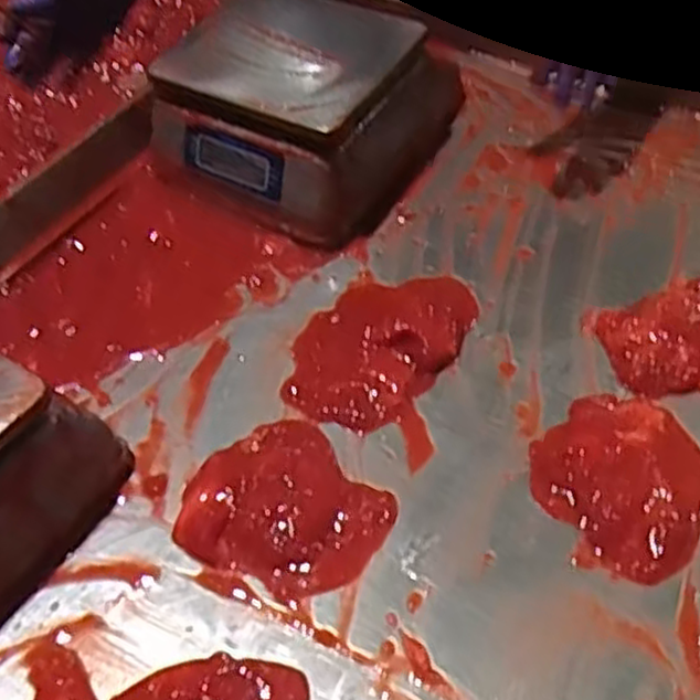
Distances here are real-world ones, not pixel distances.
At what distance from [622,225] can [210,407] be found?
1.392 ft

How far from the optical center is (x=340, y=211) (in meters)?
0.782

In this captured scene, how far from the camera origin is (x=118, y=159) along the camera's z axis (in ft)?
2.797

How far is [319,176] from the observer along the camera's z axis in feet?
2.459

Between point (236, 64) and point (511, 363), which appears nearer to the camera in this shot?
point (511, 363)

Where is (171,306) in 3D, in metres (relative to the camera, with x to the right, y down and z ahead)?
(-0.168, -0.041, 0.763)

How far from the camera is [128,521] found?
619 millimetres

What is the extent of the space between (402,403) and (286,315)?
154 millimetres

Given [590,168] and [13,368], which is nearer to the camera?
[13,368]

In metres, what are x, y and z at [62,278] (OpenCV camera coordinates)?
(-0.279, -0.069, 0.786)

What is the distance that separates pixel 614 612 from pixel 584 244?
1.164 ft

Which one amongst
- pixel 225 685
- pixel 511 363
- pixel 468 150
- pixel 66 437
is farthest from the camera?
pixel 468 150

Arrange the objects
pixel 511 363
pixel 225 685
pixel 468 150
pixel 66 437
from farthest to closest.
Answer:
1. pixel 468 150
2. pixel 511 363
3. pixel 66 437
4. pixel 225 685

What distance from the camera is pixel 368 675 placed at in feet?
1.742

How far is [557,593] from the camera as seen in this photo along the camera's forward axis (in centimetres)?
56.5

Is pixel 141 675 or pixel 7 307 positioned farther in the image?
pixel 7 307

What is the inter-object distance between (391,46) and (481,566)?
50.8 cm

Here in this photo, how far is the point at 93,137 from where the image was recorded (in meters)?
0.833

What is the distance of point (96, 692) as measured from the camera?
1.754ft

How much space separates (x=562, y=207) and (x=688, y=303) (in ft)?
0.547

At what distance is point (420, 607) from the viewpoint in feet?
1.844

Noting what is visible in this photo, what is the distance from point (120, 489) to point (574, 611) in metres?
0.352

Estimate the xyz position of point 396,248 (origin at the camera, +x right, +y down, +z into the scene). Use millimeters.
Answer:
(46, -99, 792)
